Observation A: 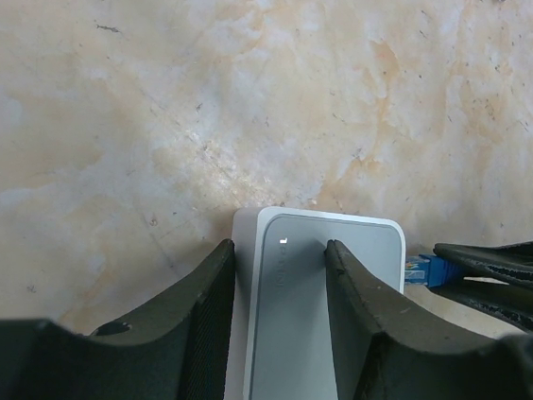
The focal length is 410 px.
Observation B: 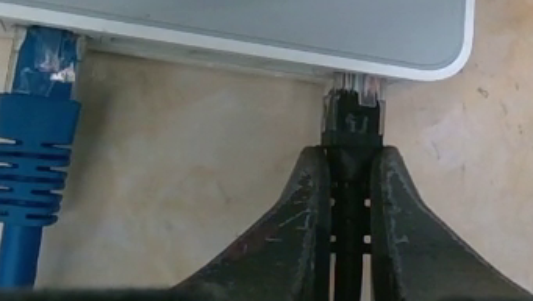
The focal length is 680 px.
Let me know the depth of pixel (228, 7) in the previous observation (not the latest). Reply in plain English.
About 161 mm from the camera.
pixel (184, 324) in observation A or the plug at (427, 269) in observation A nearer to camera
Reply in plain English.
Pixel (184, 324) in observation A is nearer.
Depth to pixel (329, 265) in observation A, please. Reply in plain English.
Its depth is about 131 mm.
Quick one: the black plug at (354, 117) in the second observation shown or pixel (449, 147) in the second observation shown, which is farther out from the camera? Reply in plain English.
Probably pixel (449, 147) in the second observation shown.
